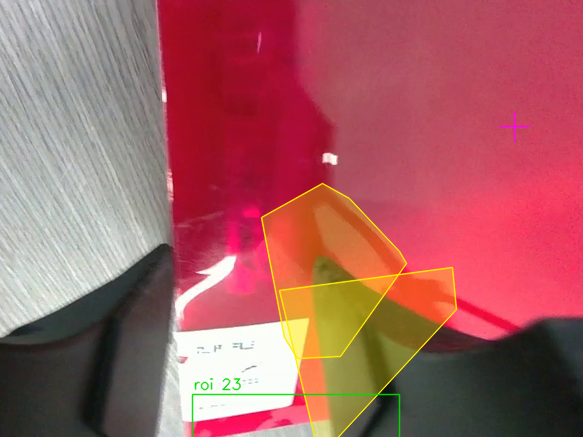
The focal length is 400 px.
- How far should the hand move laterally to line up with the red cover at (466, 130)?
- right by 74mm
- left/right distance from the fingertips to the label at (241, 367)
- left by 3mm
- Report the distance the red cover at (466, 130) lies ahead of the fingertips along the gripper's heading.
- 25mm
